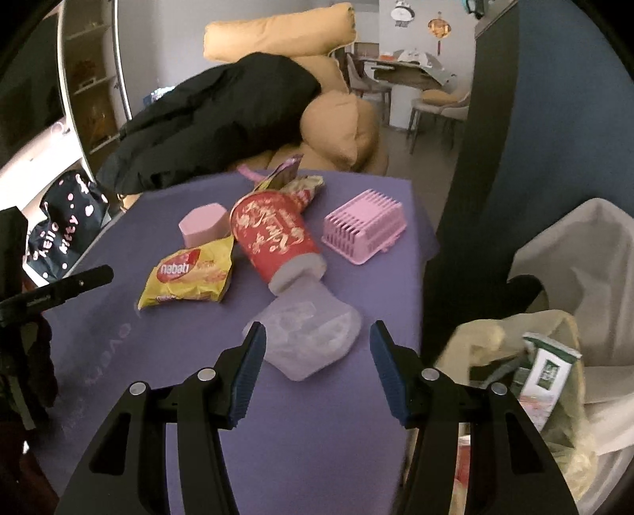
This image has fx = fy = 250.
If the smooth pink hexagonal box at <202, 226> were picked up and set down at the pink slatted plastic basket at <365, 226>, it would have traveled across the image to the right.
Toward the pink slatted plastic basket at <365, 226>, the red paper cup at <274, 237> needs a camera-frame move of 7.7 cm to the right, 1.5 cm up and 3.6 cm forward.
